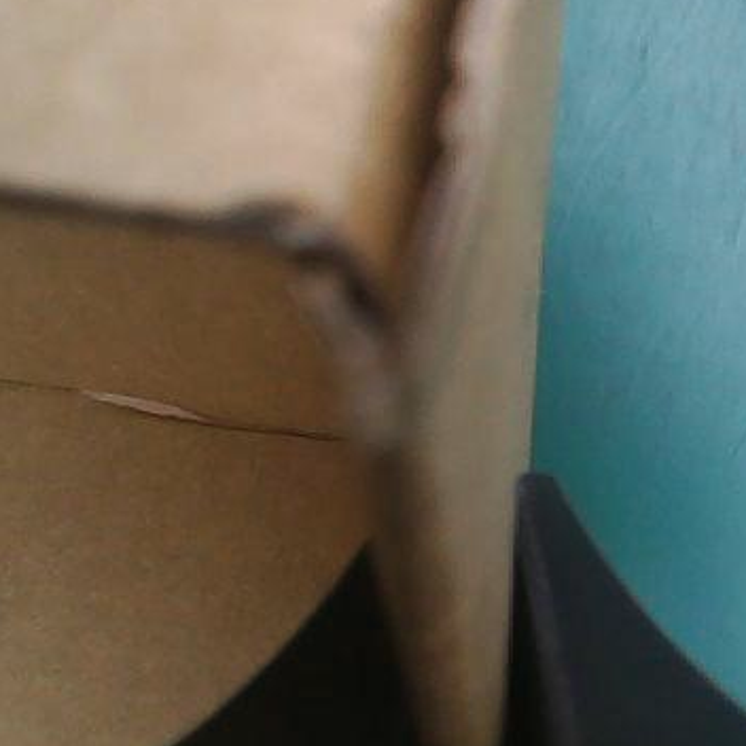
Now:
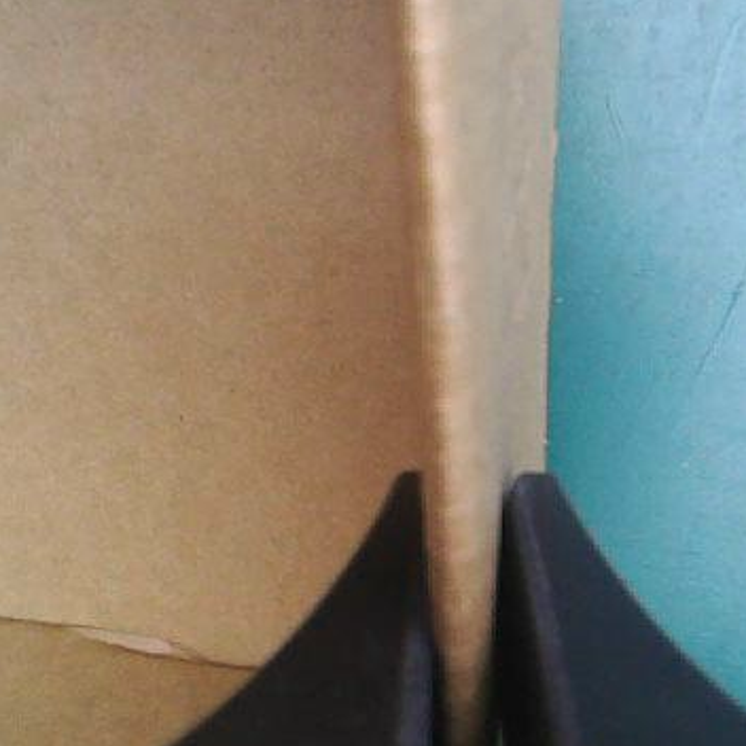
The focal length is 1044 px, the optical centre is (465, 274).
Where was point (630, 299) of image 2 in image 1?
[672, 395]
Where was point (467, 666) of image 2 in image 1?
moved
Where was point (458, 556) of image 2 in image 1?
moved
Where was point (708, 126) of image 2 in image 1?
[744, 245]
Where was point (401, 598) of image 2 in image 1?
on the gripper
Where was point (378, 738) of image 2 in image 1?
on the gripper
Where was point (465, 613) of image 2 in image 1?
moved
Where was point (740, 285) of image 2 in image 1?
out of view
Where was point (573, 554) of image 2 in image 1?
on the gripper
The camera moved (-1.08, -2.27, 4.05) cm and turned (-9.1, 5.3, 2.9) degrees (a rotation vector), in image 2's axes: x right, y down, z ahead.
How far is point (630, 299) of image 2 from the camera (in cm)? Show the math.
In image 1: (672, 395)
Lens distortion: small
Corrected for the turn = (672, 395) rotated by (9.1, -5.3, -2.9) degrees = (574, 220)
Parallax in y = 220 - 299 = -79 px
Pixels from centre = 220 - 274 = -54 px
Depth = (focal length · move down - pixels from centre · move ahead) / parallax = (1044 · (-2.27) - (-54) · 4.05) / (-79) = (-2369.88 - (-218.7)) / (-79) = -2151.18 / (-79) = 27.2 cm
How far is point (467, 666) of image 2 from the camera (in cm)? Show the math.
In image 1: it moved, so can't triangulate
Depth by eye ≈ 9.5 cm
